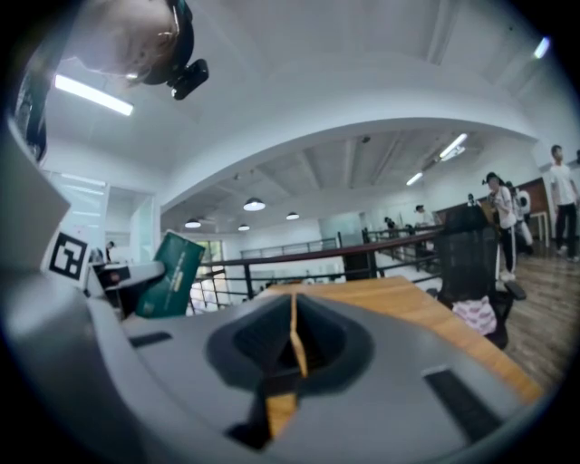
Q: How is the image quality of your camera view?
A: The view is somewhat soft and blurry, with strong fisheye distortion and dark corners.
Q: Tell me how far it is between the surface at [419, 262] and the point at [173, 275]. Give it in centimeters. Just the number.
A: 156
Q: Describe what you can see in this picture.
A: A fisheye view over a grey gripper shows a wooden surface, a dark green box-like object, a black office chair, a railing and several people in a large white room.
Q: How far away does the point at [173, 275] sit from the point where this was shot? Give it in centimeters. Just the number.
A: 19
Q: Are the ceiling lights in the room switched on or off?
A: The ceiling lights are switched on.
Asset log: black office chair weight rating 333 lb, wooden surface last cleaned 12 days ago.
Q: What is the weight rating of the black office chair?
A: The black office chair is rated for 333 lb.
